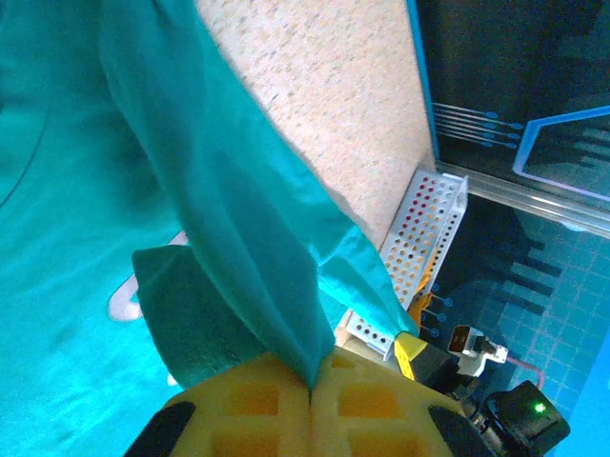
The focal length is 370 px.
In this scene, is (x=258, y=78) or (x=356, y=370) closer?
(x=356, y=370)

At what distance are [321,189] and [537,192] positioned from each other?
63.4cm

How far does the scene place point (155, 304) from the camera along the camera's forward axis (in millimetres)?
146

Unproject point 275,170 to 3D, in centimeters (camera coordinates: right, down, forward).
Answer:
(-2.2, -4.3, 28.1)

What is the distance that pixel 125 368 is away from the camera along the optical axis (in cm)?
22.8

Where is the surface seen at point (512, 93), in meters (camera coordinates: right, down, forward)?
(0.283, -0.183, 0.501)

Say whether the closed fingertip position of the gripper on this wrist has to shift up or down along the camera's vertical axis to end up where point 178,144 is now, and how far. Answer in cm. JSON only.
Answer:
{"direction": "up", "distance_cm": 6.5}

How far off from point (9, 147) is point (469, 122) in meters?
0.644

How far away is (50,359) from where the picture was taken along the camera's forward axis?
181mm

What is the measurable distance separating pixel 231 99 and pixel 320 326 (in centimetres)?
16.9

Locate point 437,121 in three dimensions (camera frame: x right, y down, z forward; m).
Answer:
(0.240, -0.194, 0.671)

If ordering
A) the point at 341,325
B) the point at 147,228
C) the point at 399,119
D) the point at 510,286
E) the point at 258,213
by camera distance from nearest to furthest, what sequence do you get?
the point at 258,213 < the point at 147,228 < the point at 399,119 < the point at 341,325 < the point at 510,286

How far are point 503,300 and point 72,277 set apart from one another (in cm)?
81.2

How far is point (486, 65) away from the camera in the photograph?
1.535 ft

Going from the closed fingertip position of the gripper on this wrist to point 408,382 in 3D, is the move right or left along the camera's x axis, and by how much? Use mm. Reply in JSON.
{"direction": "right", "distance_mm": 19}

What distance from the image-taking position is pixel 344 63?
1.035ft

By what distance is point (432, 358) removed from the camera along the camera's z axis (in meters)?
0.490

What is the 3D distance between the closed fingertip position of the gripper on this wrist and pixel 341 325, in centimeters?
55.5

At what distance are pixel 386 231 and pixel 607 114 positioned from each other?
33.3 cm

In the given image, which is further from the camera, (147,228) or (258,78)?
(258,78)

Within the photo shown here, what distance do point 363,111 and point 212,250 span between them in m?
0.321

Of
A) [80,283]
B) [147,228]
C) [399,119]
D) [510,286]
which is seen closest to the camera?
[80,283]

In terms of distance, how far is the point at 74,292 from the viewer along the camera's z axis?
0.177 metres

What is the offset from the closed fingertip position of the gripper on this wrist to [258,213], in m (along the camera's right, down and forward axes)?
(-0.016, -0.039, 0.028)

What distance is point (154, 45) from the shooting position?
0.467 feet

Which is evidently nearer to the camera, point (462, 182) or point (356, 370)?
point (356, 370)

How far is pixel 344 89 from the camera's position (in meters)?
0.333
